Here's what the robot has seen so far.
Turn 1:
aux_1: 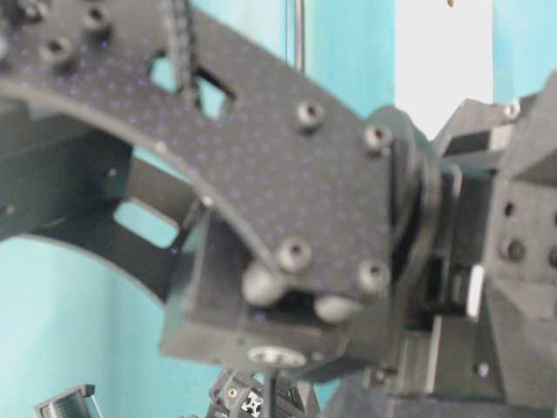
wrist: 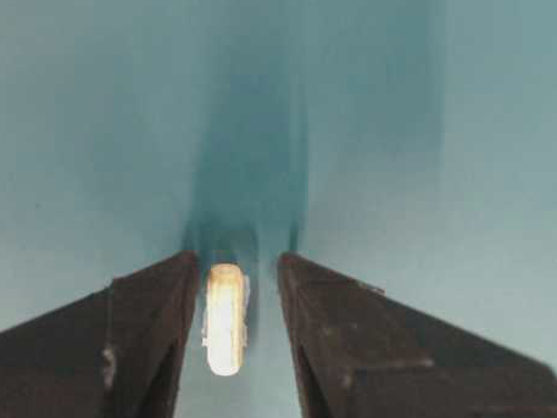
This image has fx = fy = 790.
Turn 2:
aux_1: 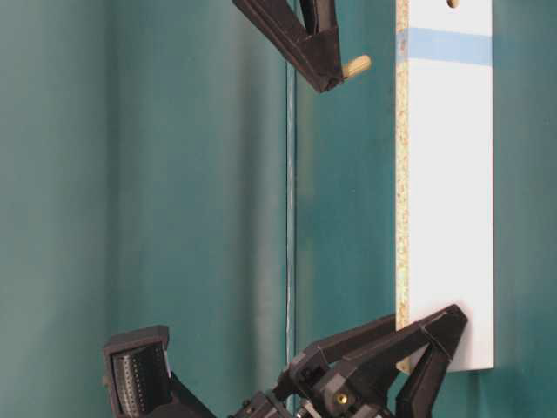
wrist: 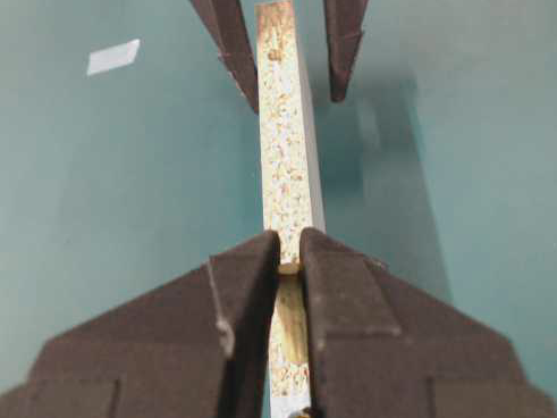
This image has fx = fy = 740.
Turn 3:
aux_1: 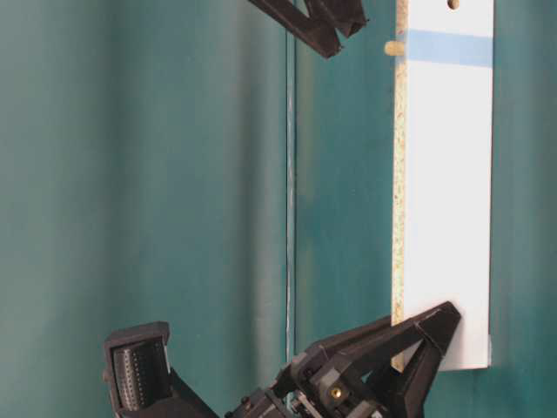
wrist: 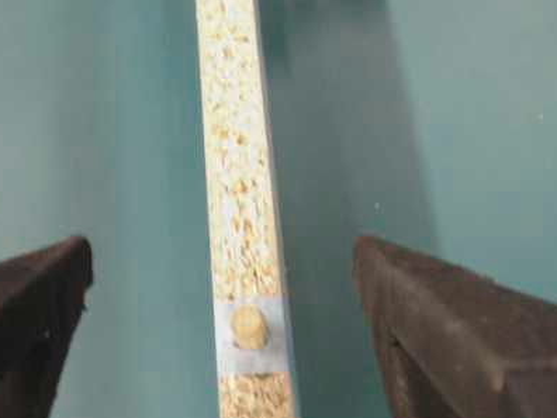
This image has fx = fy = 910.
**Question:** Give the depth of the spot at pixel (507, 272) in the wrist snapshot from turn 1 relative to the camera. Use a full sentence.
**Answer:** The range from the camera to the spot at pixel (507, 272) in the wrist snapshot from turn 1 is 16.8 cm.

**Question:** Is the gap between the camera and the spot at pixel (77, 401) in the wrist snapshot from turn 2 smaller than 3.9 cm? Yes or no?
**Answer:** No

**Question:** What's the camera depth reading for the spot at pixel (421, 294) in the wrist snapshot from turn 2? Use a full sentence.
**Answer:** The spot at pixel (421, 294) in the wrist snapshot from turn 2 appears at a camera distance of 10.7 cm.

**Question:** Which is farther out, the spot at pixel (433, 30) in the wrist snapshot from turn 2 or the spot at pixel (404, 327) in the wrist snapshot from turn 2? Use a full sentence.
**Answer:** Of the spot at pixel (433, 30) in the wrist snapshot from turn 2 and the spot at pixel (404, 327) in the wrist snapshot from turn 2, the camera is farther from the spot at pixel (433, 30) in the wrist snapshot from turn 2.

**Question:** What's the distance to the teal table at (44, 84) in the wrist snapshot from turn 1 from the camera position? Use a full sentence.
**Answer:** The teal table at (44, 84) in the wrist snapshot from turn 1 appears at a camera distance of 15.5 cm.

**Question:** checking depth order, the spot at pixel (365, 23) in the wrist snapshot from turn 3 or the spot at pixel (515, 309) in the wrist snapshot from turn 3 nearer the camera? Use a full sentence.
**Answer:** The spot at pixel (365, 23) in the wrist snapshot from turn 3 and the spot at pixel (515, 309) in the wrist snapshot from turn 3 differ in depth, and the closer of them is the spot at pixel (515, 309) in the wrist snapshot from turn 3.

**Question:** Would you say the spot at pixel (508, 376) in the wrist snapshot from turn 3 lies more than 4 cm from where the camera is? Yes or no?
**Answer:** Yes

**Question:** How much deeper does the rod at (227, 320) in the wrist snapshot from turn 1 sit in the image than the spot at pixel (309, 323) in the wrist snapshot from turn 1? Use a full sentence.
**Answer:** The rod at (227, 320) in the wrist snapshot from turn 1 is farther from the camera than the spot at pixel (309, 323) in the wrist snapshot from turn 1 by 5.0 cm.

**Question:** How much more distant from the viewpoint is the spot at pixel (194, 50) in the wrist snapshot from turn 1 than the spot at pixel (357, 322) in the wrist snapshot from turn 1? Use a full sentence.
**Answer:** The camera's distance to the spot at pixel (194, 50) in the wrist snapshot from turn 1 is greater than its distance to the spot at pixel (357, 322) in the wrist snapshot from turn 1 by 4.8 cm.

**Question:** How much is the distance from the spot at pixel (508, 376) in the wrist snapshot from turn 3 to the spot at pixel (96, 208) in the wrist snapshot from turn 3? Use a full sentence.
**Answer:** The Euclidean distance from the spot at pixel (508, 376) in the wrist snapshot from turn 3 to the spot at pixel (96, 208) in the wrist snapshot from turn 3 measures 21.1 cm.

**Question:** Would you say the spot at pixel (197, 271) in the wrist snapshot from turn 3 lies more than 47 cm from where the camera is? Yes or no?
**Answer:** No

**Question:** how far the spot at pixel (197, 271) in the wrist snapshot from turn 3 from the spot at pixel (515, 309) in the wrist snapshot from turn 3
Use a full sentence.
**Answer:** distance from the spot at pixel (197, 271) in the wrist snapshot from turn 3 to the spot at pixel (515, 309) in the wrist snapshot from turn 3 is roughly 16.8 cm

